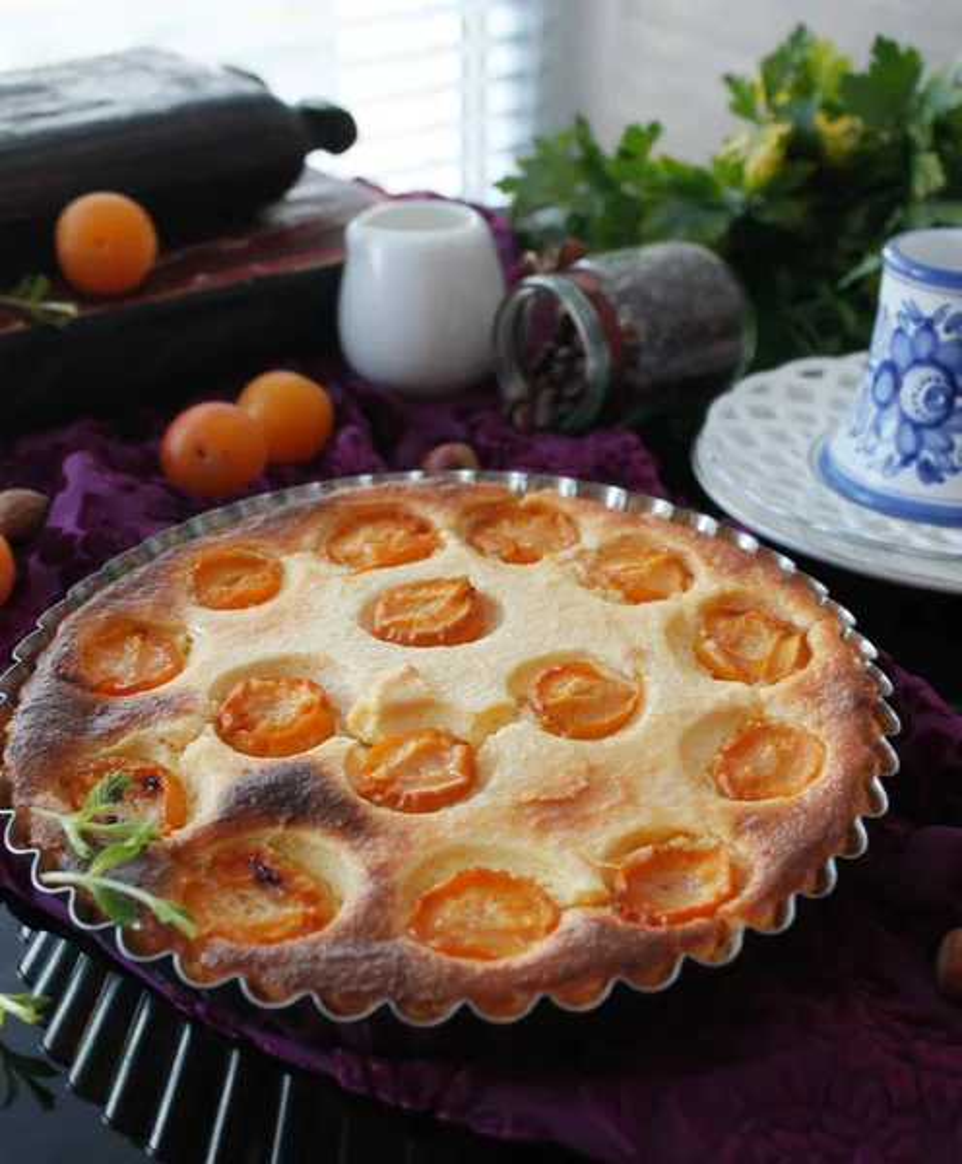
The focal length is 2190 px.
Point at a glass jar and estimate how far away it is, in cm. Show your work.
Location: (621, 338)
Opposite edges: (495, 369), (747, 305)
Size in the image = √((747 - 495)² + (369 - 305)²) = 260 px
True size ≈ 9.6 cm
Depth = focal length × true size / size in the image = 2190 × 9.6 / 260 = 80.9 cm
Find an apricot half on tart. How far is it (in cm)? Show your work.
Location: (251, 897)
Opposite edges: (173, 883), (334, 910)
Size in the image = √((334 - 173)² + (910 - 883)²) = 163 px
True size ≈ 3.9 cm
Depth = focal length × true size / size in the image = 2190 × 3.9 / 163 = 52.4 cm
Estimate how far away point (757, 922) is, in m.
0.52
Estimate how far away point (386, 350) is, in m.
0.83
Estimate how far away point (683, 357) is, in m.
0.81
